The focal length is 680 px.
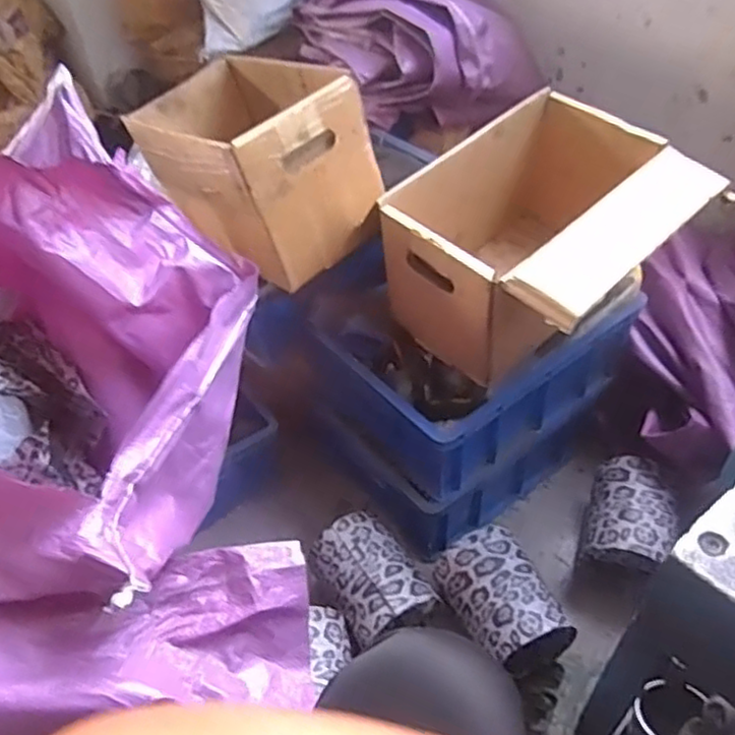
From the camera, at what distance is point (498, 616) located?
2.762 feet

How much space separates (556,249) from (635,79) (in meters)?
0.638

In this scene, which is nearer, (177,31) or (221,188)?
(221,188)

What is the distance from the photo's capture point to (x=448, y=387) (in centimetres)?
103.2

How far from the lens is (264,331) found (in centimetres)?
95.5

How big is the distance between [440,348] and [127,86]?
50.34 inches

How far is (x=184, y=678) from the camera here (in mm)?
576

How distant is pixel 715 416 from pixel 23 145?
855 millimetres

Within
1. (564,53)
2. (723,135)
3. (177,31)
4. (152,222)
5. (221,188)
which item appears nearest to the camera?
(152,222)

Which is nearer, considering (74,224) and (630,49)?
(74,224)

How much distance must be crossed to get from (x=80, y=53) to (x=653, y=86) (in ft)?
4.330

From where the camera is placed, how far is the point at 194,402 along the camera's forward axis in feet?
2.115

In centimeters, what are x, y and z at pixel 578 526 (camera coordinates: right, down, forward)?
(33.5, 25.2, 107.6)

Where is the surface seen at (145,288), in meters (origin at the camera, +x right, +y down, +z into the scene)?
(-0.233, -0.082, 0.714)

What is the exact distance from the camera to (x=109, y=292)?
2.258 ft

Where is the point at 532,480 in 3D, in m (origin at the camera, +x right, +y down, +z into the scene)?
(0.265, 0.183, 1.099)

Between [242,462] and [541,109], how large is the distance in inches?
26.09

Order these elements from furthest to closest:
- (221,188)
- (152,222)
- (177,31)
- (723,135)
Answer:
(177,31), (723,135), (221,188), (152,222)

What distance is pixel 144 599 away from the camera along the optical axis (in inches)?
24.13

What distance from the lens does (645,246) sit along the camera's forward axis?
751mm

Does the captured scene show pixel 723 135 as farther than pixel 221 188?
Yes

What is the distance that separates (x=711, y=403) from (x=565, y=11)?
0.760 metres

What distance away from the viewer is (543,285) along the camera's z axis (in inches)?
28.92
